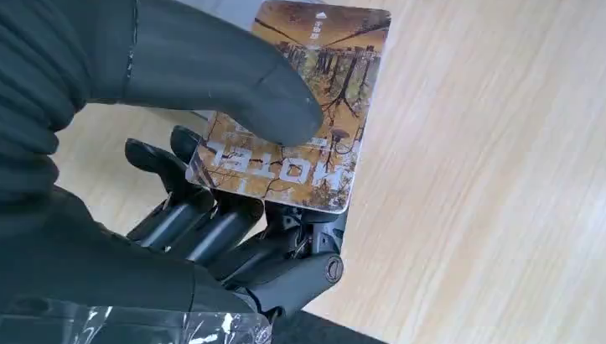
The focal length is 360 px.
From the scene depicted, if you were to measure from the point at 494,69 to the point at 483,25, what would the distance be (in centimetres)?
3.3

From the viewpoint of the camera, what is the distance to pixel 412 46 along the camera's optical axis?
9.92 inches

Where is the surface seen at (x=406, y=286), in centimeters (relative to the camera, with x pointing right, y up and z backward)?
(7.7, -8.5, -26.5)

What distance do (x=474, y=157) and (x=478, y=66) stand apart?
0.068m

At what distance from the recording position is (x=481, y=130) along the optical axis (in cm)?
27.6

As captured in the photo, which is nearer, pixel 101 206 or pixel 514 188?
pixel 101 206

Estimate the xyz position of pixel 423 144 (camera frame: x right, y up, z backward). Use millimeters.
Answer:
(88, 20, -262)

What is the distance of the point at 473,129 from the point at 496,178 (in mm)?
46

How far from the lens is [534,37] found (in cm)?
28.2

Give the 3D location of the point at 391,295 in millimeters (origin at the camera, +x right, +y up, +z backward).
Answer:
(64, -91, -262)

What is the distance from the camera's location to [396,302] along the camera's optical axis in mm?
263

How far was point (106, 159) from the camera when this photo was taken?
0.198 metres

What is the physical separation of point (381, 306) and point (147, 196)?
17.6cm

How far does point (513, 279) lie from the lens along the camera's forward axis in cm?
29.7

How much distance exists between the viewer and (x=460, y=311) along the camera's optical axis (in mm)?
283

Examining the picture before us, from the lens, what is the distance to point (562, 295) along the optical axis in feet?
1.035

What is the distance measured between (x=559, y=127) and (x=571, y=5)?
9.8 centimetres

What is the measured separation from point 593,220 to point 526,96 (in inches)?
5.48

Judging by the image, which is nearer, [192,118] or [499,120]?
[192,118]

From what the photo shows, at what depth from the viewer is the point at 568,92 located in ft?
0.978
